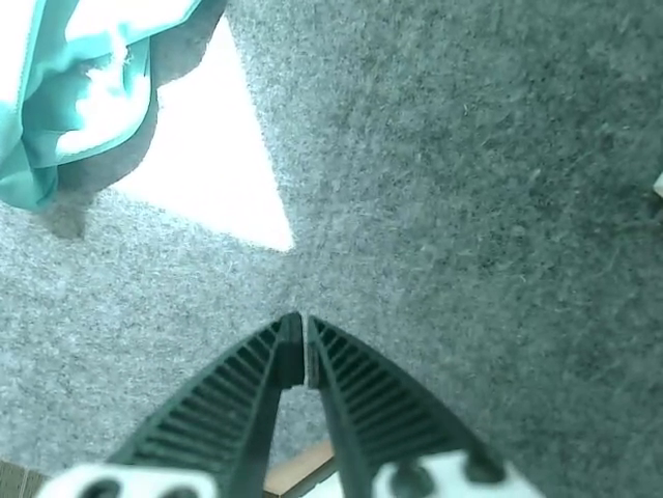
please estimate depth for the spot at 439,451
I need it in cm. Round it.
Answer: It's about 8 centimeters away.
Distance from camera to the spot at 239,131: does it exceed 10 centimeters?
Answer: yep
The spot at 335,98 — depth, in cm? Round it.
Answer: Approximately 21 centimeters.
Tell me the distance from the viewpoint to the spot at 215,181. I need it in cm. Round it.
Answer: 22 centimeters.
